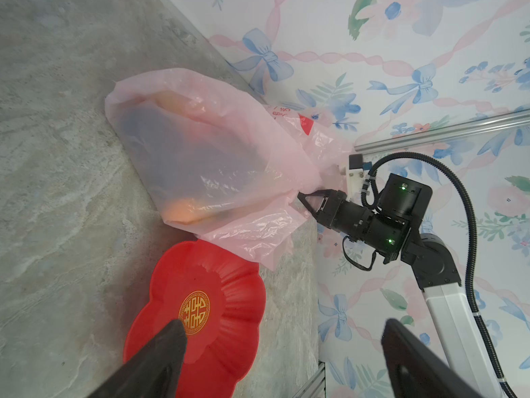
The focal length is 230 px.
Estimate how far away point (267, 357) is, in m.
0.53
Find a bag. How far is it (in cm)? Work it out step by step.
Position in the image: (180, 113)
Endpoints: (184, 229), (245, 92)
Apparent size = √((245 - 184)² + (229 - 92)²) = 150 px
Real size ≈ 19.3 cm
Distance from the camera = focal length · real size / apparent size = 230 · 19.3 / 150 = 29.6 cm
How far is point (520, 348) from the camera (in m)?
0.59
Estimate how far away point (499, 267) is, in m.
0.64
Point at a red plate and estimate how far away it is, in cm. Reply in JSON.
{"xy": [207, 286], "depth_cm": 39.3}
